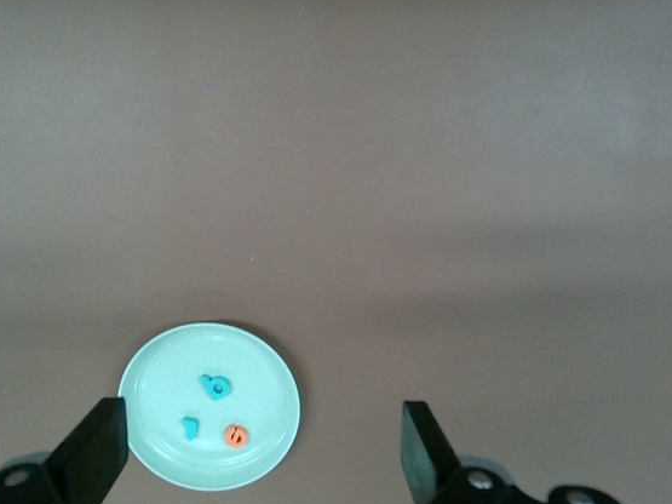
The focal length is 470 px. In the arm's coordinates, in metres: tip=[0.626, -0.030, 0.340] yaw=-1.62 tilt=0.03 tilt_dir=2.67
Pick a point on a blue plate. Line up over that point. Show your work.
Blue plate: pixel (179, 421)
Where the gripper would land: (290, 251)
Offset right in the image ≈ -0.128 m
Offset up in the image ≈ -0.194 m
Image right, in the arm's axes = (cos(yaw), sin(yaw)) = (cos(-1.62), sin(-1.62)) = (-0.049, -0.999)
Image up, in the arm's axes = (-sin(yaw), cos(yaw)) = (0.999, -0.049)
Move = offset right × image right + offset up × image up = -0.128 × (-0.049, -0.999) + (-0.194) × (0.999, -0.049) = (-0.188, 0.137) m
New position = tip + move = (0.626, -0.030) + (-0.188, 0.137) = (0.438, 0.107) m
Distance to move = √((-0.188)² + 0.137²) = 0.233 m
Lined up already (within 0.02 m)? 0.233 ≥ 0.02, so no
